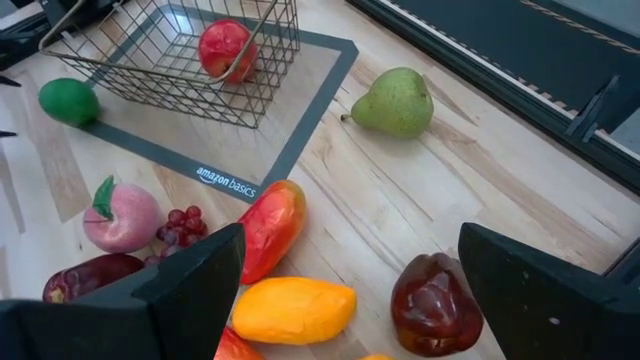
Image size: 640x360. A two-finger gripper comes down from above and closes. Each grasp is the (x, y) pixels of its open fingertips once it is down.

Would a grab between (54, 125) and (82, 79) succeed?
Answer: Yes

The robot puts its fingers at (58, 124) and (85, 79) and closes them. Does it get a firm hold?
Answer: Yes

